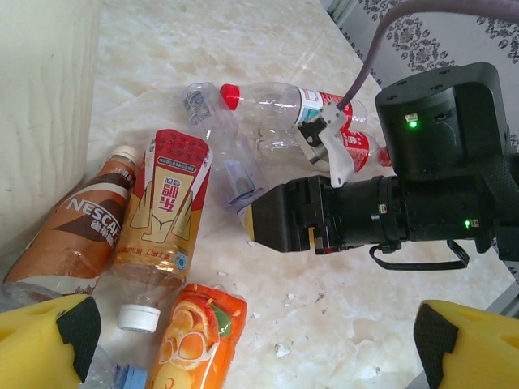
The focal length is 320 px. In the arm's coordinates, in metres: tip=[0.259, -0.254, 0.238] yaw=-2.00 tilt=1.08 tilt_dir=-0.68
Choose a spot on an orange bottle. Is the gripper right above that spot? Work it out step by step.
Orange bottle: pixel (190, 336)
Where the gripper would land: (141, 368)
Offset right in the picture ≈ 0.023 m
Offset up in the picture ≈ 0.018 m
Picture right, in the arm's axes = (cos(yaw), sin(yaw)) = (cos(-2.00), sin(-2.00)) = (-0.416, -0.909)
Picture up, in the arm's axes = (-sin(yaw), cos(yaw)) = (0.909, -0.416)
Move = offset right · picture right + offset up · picture up = 0.023 · (-0.416, -0.909) + 0.018 · (0.909, -0.416) = (0.007, -0.028) m
Target = tip + move = (0.259, -0.254) + (0.007, -0.028) = (0.266, -0.282) m
Distance to move = √(0.007² + (-0.028)²) = 0.029 m
Lined up (within 0.02 m)? 0.029 ≥ 0.02, so no
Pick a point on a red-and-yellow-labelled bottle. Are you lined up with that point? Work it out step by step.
Red-and-yellow-labelled bottle: pixel (166, 203)
Where the gripper would land: (141, 368)
Offset right in the picture ≈ -0.011 m, after correcting for the viewing angle (in raw pixels, the point is right of the landing spot)
Offset up in the picture ≈ 0.121 m
Picture right, in the arm's axes = (cos(yaw), sin(yaw)) = (cos(-2.00), sin(-2.00)) = (-0.416, -0.909)
Picture up, in the arm's axes = (-sin(yaw), cos(yaw)) = (0.909, -0.416)
Move = offset right · picture right + offset up · picture up = -0.011 · (-0.416, -0.909) + 0.121 · (0.909, -0.416) = (0.115, -0.040) m
Target = tip + move = (0.259, -0.254) + (0.115, -0.040) = (0.374, -0.294) m
Distance to move = √(0.115² + (-0.040)²) = 0.122 m
Lined up (within 0.02 m)? 0.122 ≥ 0.02, so no
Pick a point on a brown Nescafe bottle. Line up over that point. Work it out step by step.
Brown Nescafe bottle: pixel (89, 219)
Where the gripper would land: (141, 368)
Offset right in the picture ≈ -0.066 m
Offset up in the picture ≈ 0.097 m
Picture right, in the arm's axes = (cos(yaw), sin(yaw)) = (cos(-2.00), sin(-2.00)) = (-0.416, -0.909)
Picture up, in the arm's axes = (-sin(yaw), cos(yaw)) = (0.909, -0.416)
Move = offset right · picture right + offset up · picture up = -0.066 · (-0.416, -0.909) + 0.097 · (0.909, -0.416) = (0.116, 0.020) m
Target = tip + move = (0.259, -0.254) + (0.116, 0.020) = (0.375, -0.234) m
Distance to move = √(0.116² + 0.020²) = 0.118 m
Lined up before moving (within 0.02 m)? 0.118 ≥ 0.02, so no
